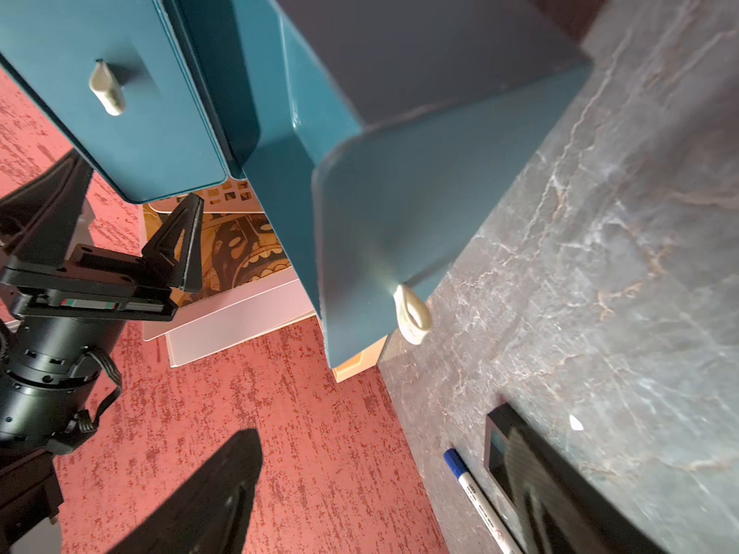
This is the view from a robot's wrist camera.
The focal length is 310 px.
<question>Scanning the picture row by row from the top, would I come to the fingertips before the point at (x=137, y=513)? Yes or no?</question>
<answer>yes</answer>
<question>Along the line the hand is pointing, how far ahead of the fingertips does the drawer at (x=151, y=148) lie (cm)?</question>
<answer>15.6 cm</answer>
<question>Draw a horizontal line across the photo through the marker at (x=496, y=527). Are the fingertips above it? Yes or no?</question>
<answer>yes</answer>
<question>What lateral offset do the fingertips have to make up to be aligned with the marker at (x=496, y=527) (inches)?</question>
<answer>right 4.7 in</answer>
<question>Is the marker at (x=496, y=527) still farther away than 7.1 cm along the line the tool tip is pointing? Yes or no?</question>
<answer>yes</answer>
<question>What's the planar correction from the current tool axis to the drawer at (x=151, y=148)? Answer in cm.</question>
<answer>left 15.4 cm, up 6.3 cm</answer>
